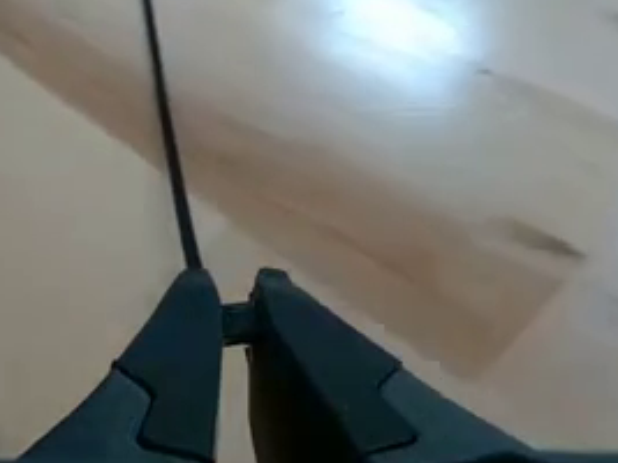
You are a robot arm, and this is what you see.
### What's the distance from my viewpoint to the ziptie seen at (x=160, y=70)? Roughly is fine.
24 cm

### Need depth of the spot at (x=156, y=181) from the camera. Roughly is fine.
21 cm

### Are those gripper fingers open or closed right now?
The gripper is nearly closed, with only a small gap between its fingertips.

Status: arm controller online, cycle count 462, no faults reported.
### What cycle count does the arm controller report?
462 cycles

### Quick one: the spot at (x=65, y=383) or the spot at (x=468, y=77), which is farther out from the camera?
The spot at (x=468, y=77)

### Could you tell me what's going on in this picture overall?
Two dark gripper fingers reach in from the bottom of the view, with a thin black strip extending away from their tips. Behind them is a pale wooden surface with darker brown patches and a bright patch of reflected light.

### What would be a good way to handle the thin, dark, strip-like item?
Grip it gently and avoid bending it.

